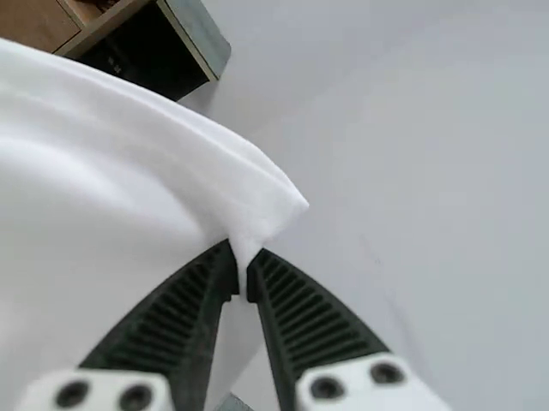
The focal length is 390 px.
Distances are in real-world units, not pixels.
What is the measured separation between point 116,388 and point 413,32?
0.910 m

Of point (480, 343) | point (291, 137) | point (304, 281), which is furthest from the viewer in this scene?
point (291, 137)

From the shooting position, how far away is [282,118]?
0.948 metres

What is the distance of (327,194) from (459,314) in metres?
0.330

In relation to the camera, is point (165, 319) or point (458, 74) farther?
point (458, 74)

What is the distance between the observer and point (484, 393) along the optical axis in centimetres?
54.5

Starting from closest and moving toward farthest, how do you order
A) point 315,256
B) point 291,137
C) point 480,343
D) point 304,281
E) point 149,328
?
point 149,328
point 304,281
point 480,343
point 315,256
point 291,137

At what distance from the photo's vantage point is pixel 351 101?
2.809 ft

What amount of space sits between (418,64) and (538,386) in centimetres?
59.8

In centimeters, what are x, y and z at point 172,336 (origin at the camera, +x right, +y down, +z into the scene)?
(-2.2, 3.1, 9.1)

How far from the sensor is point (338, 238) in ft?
2.558

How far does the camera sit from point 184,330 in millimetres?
93

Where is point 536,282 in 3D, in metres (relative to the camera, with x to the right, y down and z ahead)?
(0.394, 0.122, 0.577)

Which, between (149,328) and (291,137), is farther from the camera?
(291,137)

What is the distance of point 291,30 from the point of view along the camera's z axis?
102.7 centimetres

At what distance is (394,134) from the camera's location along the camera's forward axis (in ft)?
2.556

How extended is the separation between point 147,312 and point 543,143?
0.723 meters

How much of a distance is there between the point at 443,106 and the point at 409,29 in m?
0.210

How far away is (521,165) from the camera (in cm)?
63.8

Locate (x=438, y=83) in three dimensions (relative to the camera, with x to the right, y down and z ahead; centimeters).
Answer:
(32.8, -22.8, 76.1)

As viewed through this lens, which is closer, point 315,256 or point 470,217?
point 470,217

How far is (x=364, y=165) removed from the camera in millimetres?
793

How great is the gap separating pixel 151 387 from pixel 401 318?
0.666 m
